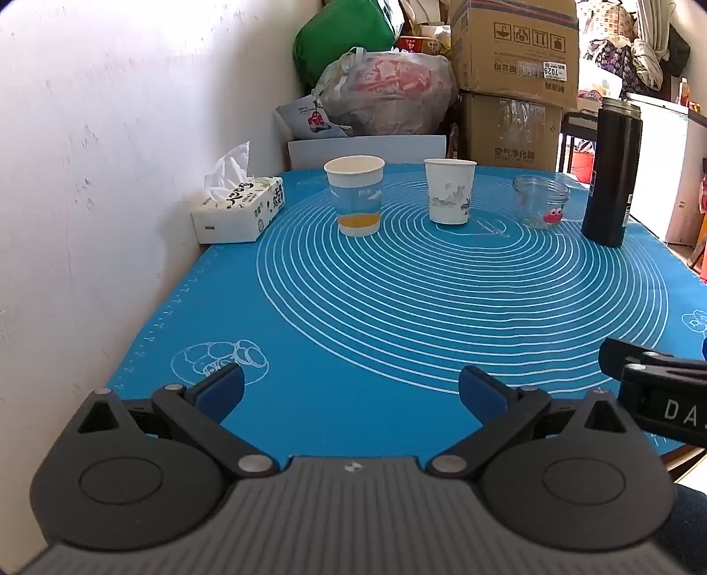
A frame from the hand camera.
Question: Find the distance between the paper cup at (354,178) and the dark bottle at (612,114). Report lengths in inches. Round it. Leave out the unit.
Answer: 13

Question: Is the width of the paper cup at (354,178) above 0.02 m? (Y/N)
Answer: Y

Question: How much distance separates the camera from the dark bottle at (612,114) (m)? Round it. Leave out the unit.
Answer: 0.26

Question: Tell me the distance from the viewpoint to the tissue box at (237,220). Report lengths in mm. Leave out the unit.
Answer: 383

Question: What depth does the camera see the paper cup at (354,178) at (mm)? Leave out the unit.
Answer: 340

